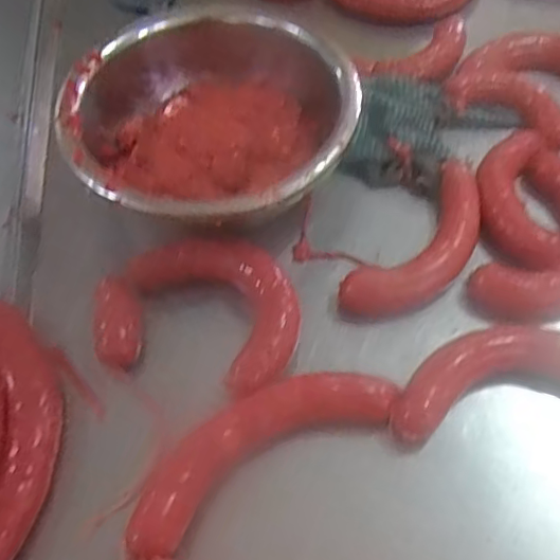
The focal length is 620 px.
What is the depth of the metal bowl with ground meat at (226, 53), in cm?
63.0
